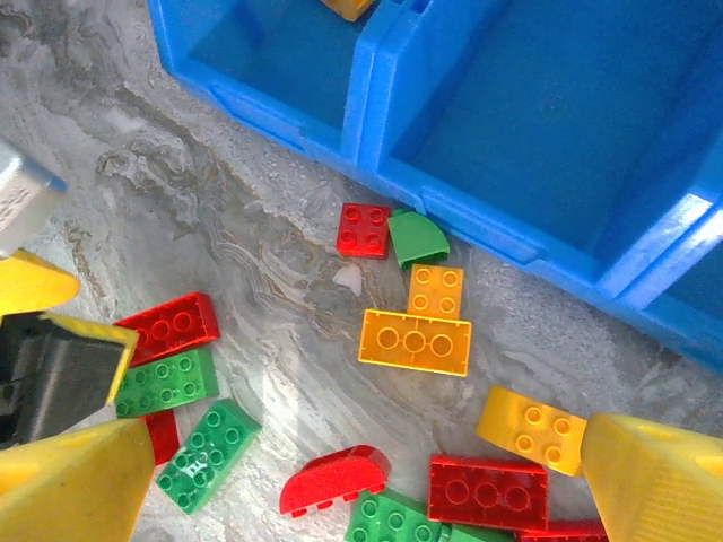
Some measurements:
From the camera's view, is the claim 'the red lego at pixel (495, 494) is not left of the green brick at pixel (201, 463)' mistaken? no
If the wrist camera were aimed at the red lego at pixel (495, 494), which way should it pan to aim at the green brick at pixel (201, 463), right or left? left
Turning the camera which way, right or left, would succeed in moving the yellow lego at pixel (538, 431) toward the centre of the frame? right
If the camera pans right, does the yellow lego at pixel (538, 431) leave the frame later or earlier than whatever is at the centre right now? later
